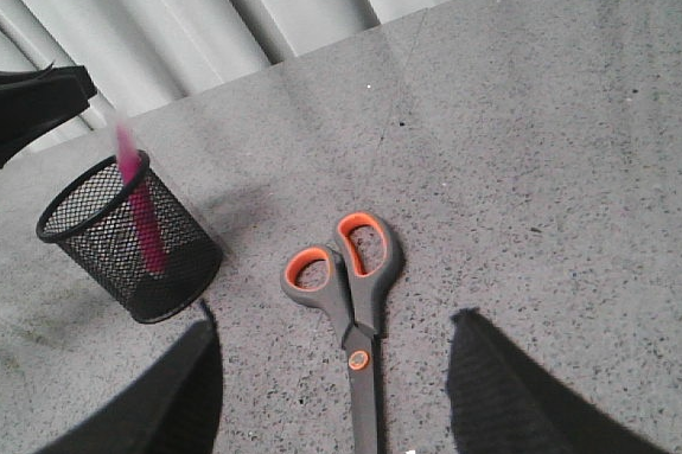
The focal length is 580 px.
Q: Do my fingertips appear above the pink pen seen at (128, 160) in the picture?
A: Nope.
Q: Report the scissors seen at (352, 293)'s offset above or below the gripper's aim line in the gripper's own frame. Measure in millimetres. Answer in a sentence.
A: The gripper should go 95 mm down.
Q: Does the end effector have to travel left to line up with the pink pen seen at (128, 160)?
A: Yep.
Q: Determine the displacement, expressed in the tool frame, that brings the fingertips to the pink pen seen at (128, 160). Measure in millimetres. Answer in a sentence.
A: It's 149 mm to the left, 50 mm down and 309 mm forward.
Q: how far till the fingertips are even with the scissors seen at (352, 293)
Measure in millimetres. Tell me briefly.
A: Still 192 mm.
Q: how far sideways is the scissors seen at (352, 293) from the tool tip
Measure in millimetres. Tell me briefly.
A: Looks like 9 mm to the right.
